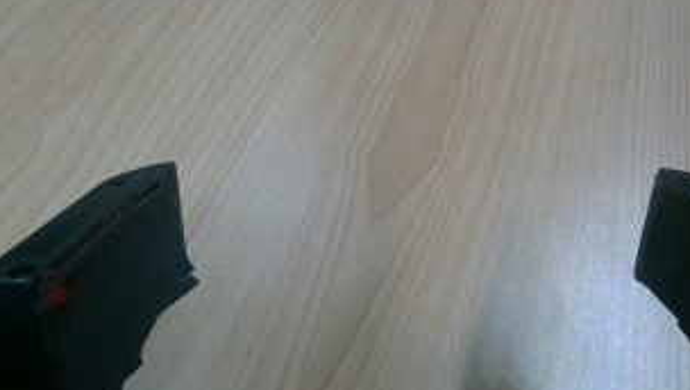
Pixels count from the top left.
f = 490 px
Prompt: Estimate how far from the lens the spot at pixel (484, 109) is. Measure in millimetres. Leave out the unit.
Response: 177

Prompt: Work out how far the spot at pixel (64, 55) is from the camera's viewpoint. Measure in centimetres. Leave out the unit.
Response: 20.8

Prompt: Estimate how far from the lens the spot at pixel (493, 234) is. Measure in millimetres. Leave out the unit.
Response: 151

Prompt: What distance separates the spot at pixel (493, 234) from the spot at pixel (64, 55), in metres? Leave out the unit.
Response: 0.188

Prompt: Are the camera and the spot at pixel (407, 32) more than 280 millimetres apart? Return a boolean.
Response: False

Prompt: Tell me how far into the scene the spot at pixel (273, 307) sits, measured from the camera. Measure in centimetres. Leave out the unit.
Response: 14.5

